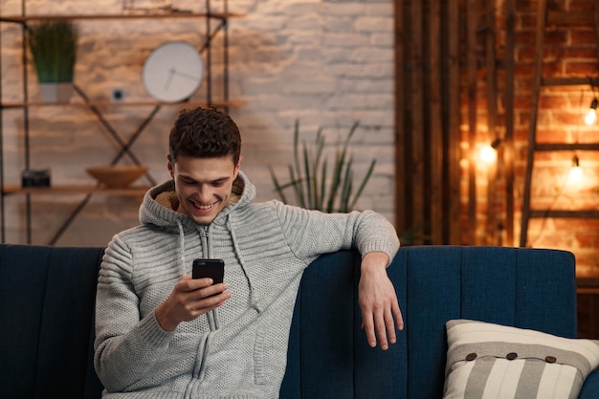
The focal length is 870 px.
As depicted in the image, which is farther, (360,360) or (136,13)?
(136,13)

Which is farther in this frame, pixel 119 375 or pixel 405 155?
pixel 405 155

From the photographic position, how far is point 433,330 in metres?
2.26

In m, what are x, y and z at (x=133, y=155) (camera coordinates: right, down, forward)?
(-0.82, -0.22, 4.30)

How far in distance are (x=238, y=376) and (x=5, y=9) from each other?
290 centimetres

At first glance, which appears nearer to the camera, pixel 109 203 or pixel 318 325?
pixel 318 325

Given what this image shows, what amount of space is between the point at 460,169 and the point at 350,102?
623 millimetres

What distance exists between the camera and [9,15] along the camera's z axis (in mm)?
4262

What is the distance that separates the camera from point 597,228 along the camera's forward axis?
4113mm

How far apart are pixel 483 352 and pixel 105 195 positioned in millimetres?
2698

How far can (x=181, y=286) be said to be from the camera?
5.95 ft

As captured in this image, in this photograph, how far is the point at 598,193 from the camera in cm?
409

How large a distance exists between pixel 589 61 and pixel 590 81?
282 millimetres

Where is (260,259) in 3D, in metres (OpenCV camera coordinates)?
(-0.10, 0.15, 2.22)

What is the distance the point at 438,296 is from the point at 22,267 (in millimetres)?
1140

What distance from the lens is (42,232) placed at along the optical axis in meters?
4.39

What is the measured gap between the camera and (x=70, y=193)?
4.38 meters

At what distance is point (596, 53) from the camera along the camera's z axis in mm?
4070

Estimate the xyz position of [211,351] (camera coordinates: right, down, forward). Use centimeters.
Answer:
(-21, 36, 208)

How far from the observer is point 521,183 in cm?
418

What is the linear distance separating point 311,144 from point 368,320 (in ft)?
7.54
